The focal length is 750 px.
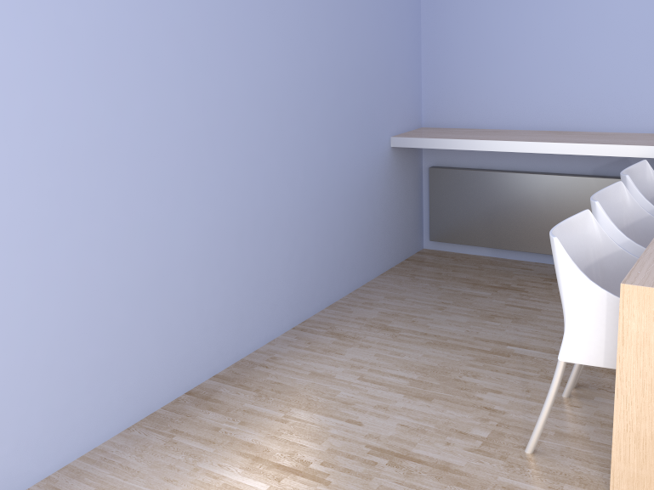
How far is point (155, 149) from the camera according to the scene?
2.94m

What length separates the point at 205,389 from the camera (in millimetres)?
3295

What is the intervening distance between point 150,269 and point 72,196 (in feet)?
1.64

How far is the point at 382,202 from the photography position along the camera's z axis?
4.66 m

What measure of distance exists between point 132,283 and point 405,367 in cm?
130

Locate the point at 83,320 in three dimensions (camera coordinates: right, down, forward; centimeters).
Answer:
(-89, 28, 273)

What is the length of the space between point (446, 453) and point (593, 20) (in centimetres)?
278

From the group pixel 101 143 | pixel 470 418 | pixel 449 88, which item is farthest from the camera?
pixel 449 88

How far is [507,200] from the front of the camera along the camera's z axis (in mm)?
4775

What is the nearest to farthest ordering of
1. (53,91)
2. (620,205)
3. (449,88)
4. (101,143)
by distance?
1. (53,91)
2. (101,143)
3. (620,205)
4. (449,88)

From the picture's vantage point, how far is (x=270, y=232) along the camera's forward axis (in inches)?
145

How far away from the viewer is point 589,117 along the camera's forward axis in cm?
447

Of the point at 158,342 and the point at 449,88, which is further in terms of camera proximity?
the point at 449,88

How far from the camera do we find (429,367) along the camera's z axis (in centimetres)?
344

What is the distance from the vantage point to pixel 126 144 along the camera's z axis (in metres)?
2.81

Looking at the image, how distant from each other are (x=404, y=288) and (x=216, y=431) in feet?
6.01

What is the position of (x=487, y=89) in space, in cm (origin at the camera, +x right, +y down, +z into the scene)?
(100, -97, 474)

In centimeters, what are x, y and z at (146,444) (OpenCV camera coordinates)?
(-69, 76, 287)

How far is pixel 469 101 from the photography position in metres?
4.81

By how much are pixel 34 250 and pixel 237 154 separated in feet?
3.74

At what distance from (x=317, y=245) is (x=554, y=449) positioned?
1.72 meters

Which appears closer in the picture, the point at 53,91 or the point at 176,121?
the point at 53,91

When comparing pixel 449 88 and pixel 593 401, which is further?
pixel 449 88
